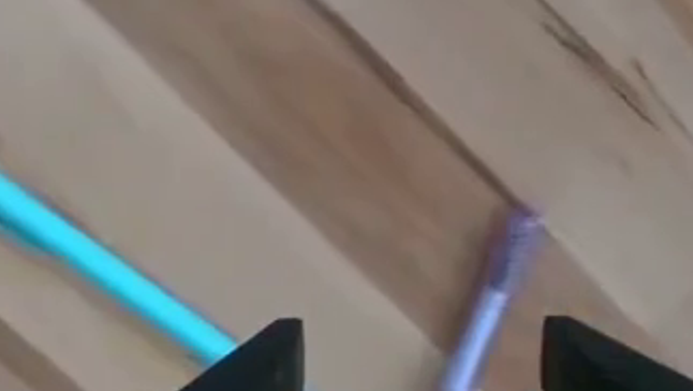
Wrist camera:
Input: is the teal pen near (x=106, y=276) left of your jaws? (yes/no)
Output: Yes.
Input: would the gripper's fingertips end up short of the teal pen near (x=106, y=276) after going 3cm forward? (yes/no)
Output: Yes.
